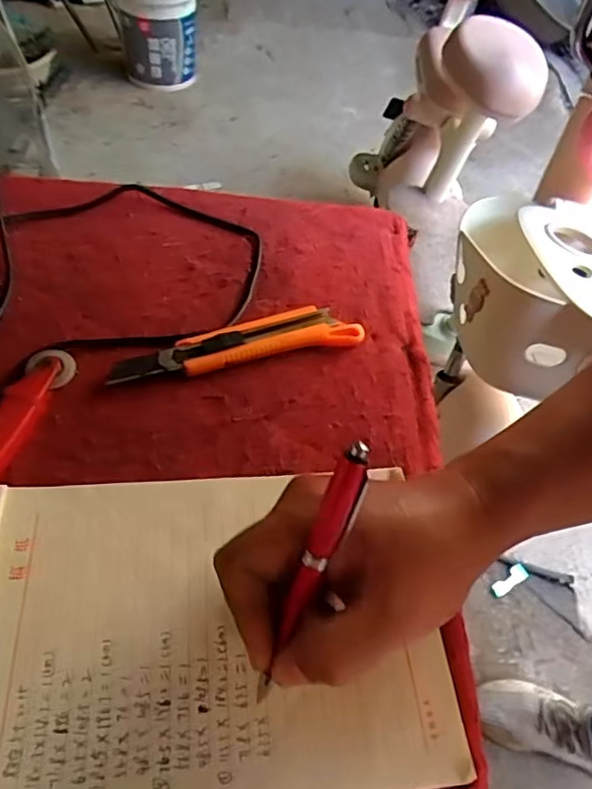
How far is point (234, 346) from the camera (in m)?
0.438
